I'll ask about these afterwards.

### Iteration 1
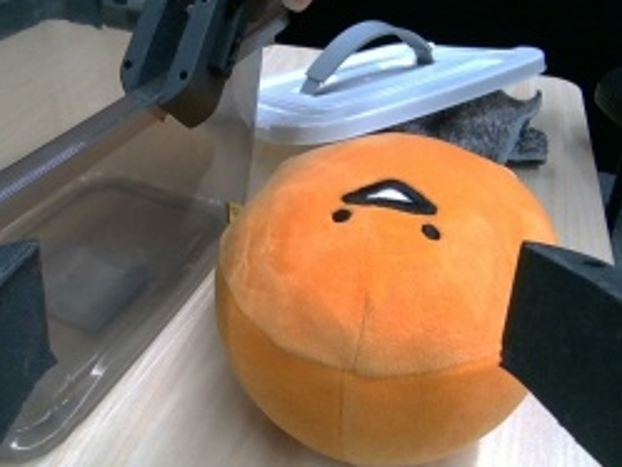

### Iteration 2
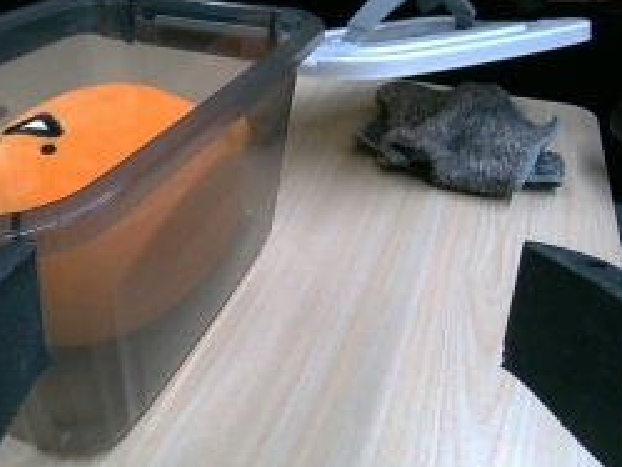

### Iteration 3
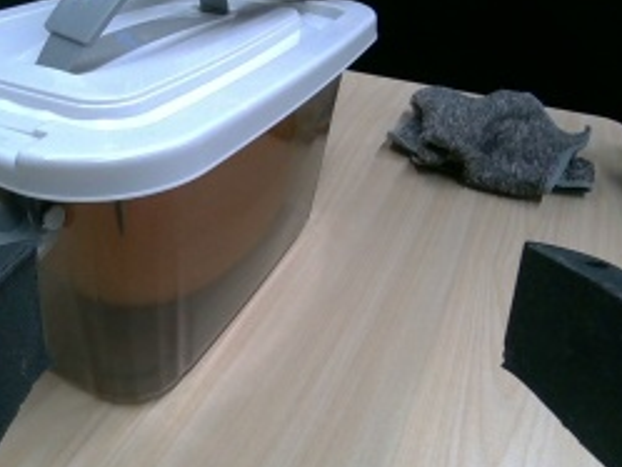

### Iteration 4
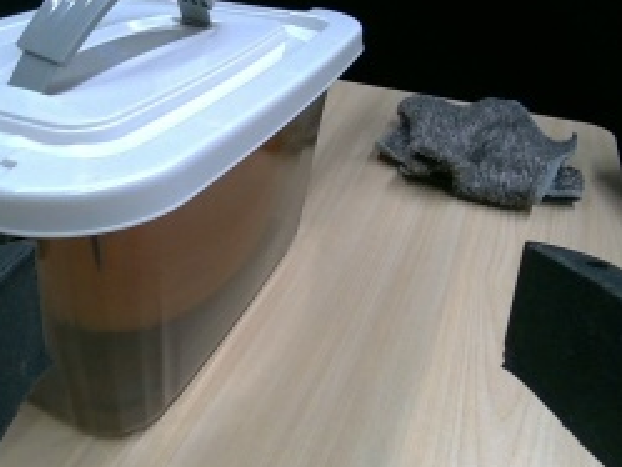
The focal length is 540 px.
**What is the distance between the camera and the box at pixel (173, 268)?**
Approximately 0.190m.

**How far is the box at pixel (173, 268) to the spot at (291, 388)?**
Approximately 0.097m.

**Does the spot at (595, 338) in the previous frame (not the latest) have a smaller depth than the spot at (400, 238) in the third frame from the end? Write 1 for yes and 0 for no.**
1

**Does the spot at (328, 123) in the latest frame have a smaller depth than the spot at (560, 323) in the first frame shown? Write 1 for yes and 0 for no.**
0

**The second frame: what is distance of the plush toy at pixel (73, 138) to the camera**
Approximately 0.202m.

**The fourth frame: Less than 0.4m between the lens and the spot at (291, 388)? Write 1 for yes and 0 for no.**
1

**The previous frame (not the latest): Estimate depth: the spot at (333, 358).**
Approximately 0.271m.

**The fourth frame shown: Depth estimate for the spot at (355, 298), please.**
Approximately 0.314m.

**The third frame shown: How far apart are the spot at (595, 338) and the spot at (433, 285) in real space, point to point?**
Approximately 0.247m.

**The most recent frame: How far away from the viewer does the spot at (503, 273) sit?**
Approximately 0.348m.

